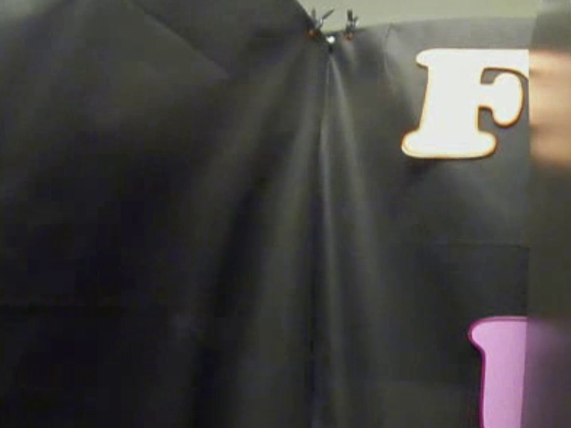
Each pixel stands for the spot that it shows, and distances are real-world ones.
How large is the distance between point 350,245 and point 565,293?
53.9 centimetres

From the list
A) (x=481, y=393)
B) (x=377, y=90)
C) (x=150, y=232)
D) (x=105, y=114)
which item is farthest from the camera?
(x=377, y=90)

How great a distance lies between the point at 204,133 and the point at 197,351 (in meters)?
0.333

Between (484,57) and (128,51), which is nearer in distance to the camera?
(128,51)

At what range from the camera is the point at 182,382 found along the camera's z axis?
565 mm

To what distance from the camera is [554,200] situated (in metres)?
0.425

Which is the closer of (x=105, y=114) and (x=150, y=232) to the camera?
(x=105, y=114)

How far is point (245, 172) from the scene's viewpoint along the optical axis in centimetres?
74.5

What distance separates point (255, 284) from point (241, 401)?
8.26 inches

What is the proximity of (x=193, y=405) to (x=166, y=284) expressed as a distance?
18.6 centimetres

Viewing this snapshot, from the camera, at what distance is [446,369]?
726 mm

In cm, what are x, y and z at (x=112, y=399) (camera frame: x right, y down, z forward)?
(-20.4, 20.6, 45.3)

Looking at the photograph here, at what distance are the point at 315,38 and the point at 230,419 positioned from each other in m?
0.859

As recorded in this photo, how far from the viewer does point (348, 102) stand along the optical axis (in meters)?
0.979

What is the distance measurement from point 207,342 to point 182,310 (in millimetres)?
74

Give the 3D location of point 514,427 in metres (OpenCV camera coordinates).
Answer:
(0.370, 0.397, 0.621)

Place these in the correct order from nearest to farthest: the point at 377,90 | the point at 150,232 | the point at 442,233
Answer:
the point at 150,232, the point at 442,233, the point at 377,90

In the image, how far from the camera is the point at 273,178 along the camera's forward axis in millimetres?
824

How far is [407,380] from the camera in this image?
0.747m

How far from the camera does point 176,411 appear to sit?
542mm

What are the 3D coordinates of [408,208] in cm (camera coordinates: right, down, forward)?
(22.3, -1.3, 83.7)

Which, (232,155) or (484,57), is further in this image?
(484,57)

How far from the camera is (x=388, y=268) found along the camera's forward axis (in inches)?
32.26
